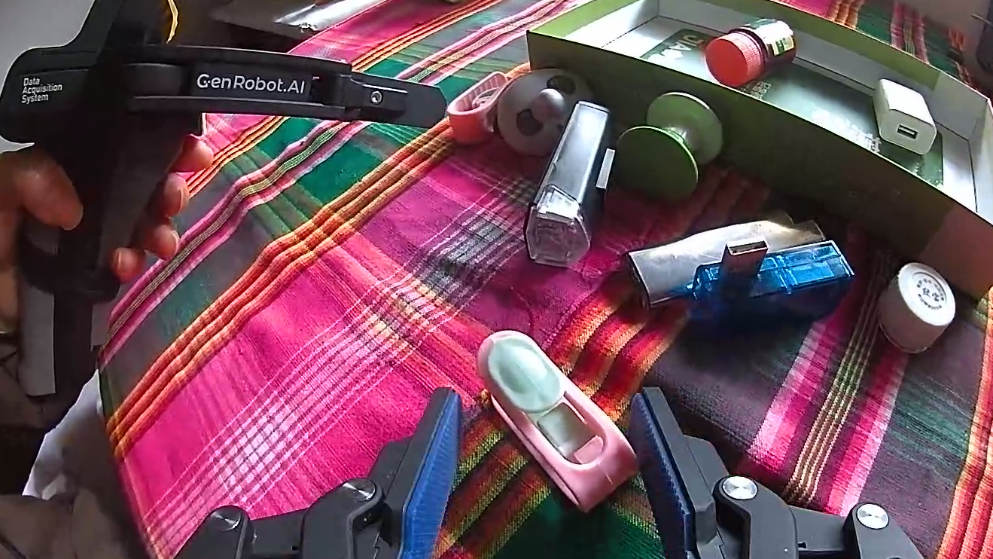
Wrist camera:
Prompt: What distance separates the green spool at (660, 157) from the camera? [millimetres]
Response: I'd estimate 158 mm.

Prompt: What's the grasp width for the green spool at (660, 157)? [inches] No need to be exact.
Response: Somewhere near 1 in.

